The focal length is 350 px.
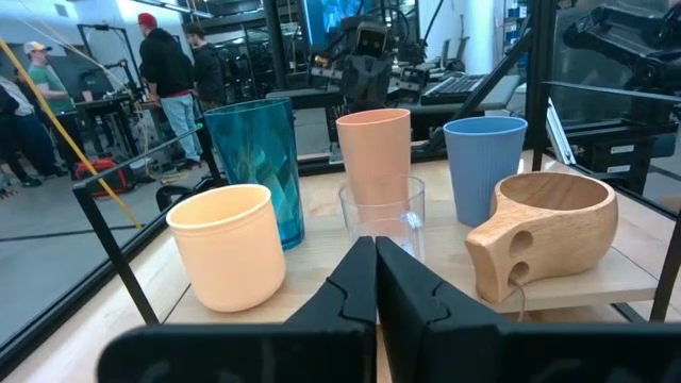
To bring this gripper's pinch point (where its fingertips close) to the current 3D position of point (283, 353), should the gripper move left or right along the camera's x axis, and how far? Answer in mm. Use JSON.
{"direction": "left", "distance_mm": 16}

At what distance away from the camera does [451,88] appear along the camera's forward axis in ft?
3.341

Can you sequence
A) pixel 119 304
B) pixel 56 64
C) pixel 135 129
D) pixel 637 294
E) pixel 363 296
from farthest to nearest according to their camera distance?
pixel 135 129 → pixel 56 64 → pixel 119 304 → pixel 637 294 → pixel 363 296

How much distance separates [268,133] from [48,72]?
16.038 feet

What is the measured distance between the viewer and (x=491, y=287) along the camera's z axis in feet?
0.850

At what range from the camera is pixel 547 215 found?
0.836ft

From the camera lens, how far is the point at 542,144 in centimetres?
72.0

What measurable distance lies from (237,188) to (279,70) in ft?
3.318

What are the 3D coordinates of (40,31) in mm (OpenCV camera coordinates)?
(-3668, -1987, 4142)

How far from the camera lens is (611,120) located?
0.802m

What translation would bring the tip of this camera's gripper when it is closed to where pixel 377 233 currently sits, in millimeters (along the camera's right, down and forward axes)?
(17, 11, 163)

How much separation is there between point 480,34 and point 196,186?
4362mm

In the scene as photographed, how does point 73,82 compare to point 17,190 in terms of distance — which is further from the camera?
point 17,190

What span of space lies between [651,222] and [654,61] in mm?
464

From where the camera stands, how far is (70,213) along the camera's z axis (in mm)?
3668

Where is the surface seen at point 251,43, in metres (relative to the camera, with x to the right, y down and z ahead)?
(-1.171, -1.943, 4.380)

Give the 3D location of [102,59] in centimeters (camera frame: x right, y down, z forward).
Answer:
(-313.1, -177.1, 443.4)

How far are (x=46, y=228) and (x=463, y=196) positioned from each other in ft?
14.016

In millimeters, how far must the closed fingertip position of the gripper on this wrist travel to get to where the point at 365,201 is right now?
260

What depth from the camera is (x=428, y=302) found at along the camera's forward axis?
6.5 cm

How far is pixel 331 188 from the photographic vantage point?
68.8 centimetres

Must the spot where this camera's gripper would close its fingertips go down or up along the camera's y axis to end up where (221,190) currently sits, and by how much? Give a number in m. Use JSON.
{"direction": "up", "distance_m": 0.023}

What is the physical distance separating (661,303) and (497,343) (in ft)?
1.072

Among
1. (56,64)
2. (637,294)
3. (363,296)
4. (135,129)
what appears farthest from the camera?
(135,129)

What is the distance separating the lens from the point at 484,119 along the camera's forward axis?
0.390 metres

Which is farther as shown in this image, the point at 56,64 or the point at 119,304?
the point at 56,64
